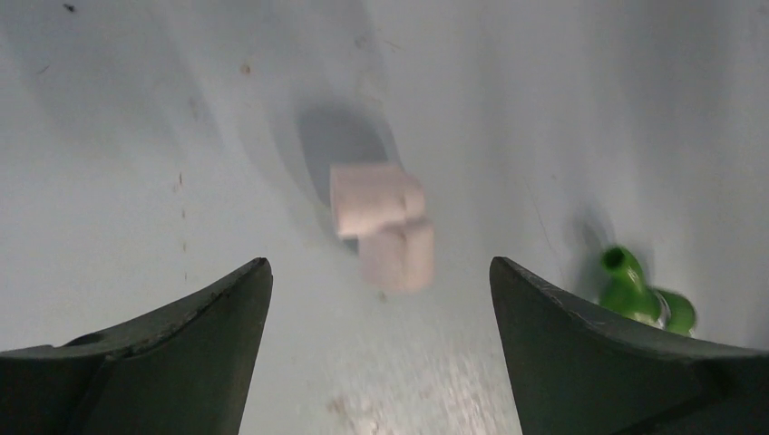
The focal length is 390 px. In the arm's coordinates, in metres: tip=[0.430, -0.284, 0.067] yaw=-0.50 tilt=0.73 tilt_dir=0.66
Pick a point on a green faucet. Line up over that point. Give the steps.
Green faucet: at (642, 303)
Where the gripper would land: (360, 245)
Offset right in the picture ≈ 0.192 m
Offset up in the picture ≈ -0.061 m
Picture right, in the arm's axes = (cos(yaw), sin(yaw)) = (cos(-0.50), sin(-0.50)) = (0.878, -0.479)
Picture up, in the arm's axes = (-sin(yaw), cos(yaw)) = (0.479, 0.878)
Move = offset right × picture right + offset up × picture up = 0.192 × (0.878, -0.479) + (-0.061) × (0.479, 0.878) = (0.139, -0.146) m
Target = tip + move = (0.430, -0.284) + (0.139, -0.146) = (0.569, -0.430) m
Distance to move = √(0.139² + (-0.146)²) = 0.202 m
Lined up before the move (within 0.02 m)? 0.202 ≥ 0.02, so no
